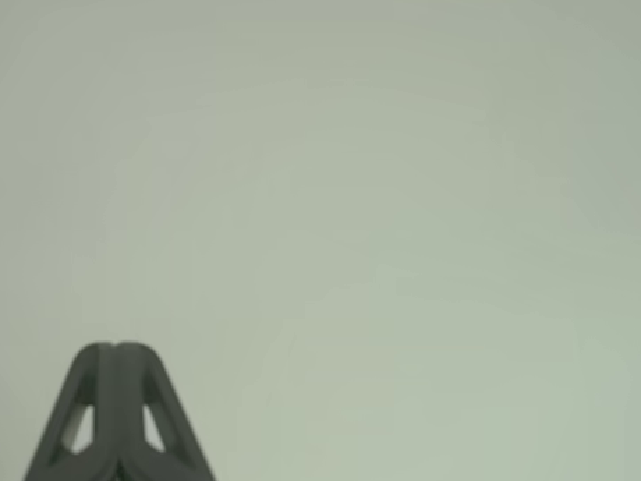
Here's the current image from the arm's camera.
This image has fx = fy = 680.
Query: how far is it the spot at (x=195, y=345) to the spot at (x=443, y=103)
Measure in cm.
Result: 37.8 centimeters.
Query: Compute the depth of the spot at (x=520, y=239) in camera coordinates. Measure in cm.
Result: 78.8 centimeters.
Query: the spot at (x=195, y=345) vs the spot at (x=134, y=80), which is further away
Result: The spot at (x=195, y=345).
